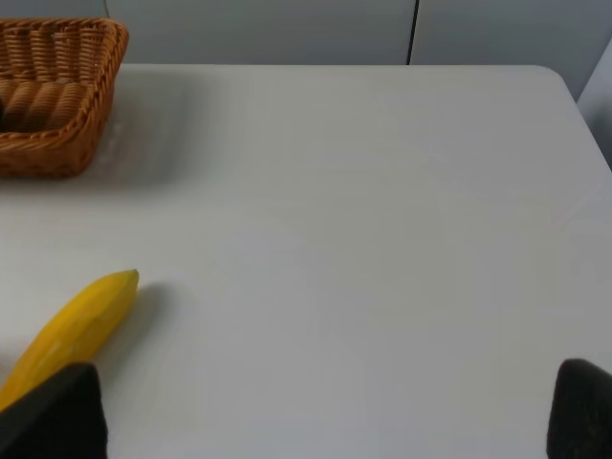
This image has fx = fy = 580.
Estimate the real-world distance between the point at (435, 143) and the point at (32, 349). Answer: ~39.5 cm.
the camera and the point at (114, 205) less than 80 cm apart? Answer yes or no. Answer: Yes.
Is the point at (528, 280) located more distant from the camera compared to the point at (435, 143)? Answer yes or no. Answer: No.
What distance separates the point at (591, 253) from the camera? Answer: ~48.7 cm.
